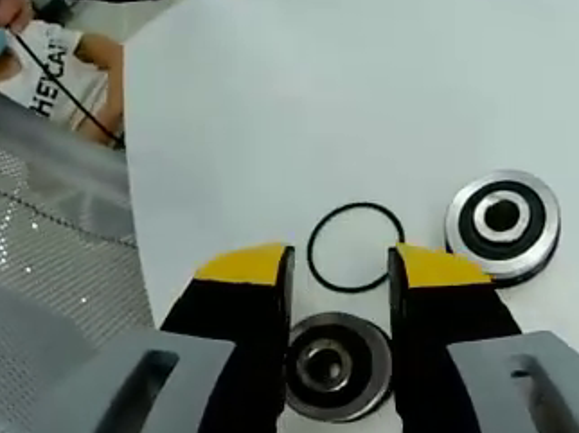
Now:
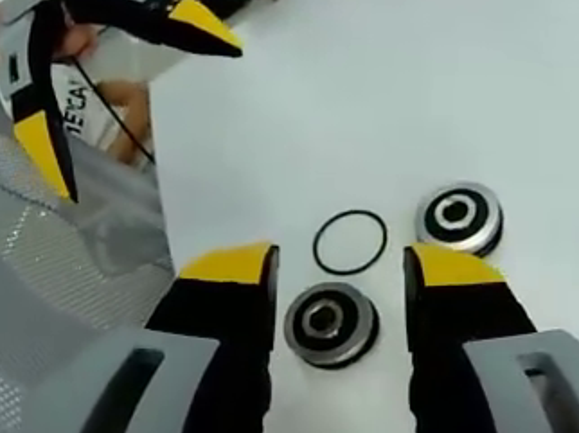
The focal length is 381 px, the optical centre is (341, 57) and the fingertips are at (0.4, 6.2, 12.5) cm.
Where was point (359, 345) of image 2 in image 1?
[375, 399]
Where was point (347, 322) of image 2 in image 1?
[359, 371]
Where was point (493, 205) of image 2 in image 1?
[551, 207]
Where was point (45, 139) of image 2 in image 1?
out of view
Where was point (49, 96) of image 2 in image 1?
out of view
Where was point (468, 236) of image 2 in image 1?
[520, 251]
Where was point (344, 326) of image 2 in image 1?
[354, 376]
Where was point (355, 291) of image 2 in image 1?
[364, 324]
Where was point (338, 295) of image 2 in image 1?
[344, 332]
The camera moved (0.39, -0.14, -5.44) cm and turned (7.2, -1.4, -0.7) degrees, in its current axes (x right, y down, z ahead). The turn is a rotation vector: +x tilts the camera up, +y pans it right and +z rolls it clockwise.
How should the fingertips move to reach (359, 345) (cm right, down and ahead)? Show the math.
In image 1: (375, 399)
Lens distortion: too large to triangulate
Depth ≈ 12.3 cm
Right of the camera ≈ 0.7 cm
Down from the camera ≈ 11.7 cm
From the fingertips = (right, down, depth) - fingertips = (0.7, 11.7, 12.3) - (0.4, 6.2, 12.5) = (0.3, 5.5, -0.2) cm
Between the fingers? no
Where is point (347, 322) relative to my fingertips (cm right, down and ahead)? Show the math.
In image 1: (359, 371)
Lens distortion: too large to triangulate
Depth ≈ 13.3 cm
Right of the camera ≈ 0.3 cm
Down from the camera ≈ 11.2 cm
From the fingertips = (right, down, depth) - fingertips = (0.3, 11.2, 13.3) - (0.4, 6.2, 12.5) = (-0.1, 5.0, 0.8) cm
Between the fingers? no
